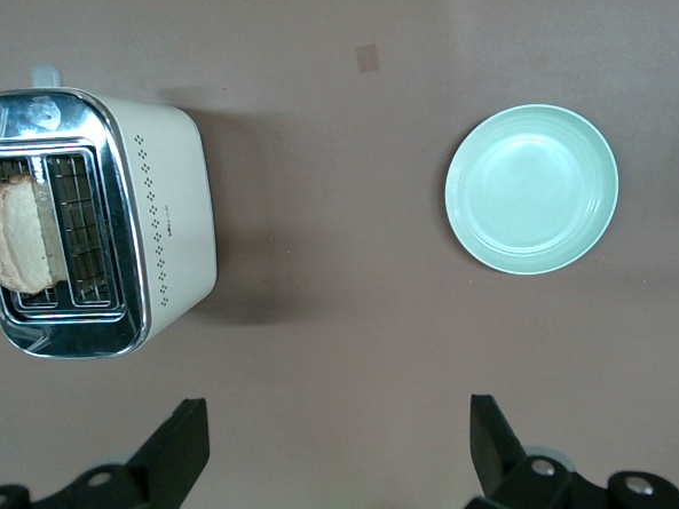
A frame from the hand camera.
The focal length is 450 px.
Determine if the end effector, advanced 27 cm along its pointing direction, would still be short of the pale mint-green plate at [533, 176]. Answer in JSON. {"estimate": true}
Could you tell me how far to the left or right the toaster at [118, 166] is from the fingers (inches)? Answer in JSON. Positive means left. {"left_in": 8.2}
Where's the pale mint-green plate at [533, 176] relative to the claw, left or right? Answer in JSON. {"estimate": "right"}
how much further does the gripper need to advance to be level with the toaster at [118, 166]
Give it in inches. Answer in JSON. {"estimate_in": 9.0}
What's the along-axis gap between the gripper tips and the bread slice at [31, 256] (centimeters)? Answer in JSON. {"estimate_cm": 22.2}
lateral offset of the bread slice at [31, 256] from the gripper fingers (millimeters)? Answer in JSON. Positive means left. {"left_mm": 286}
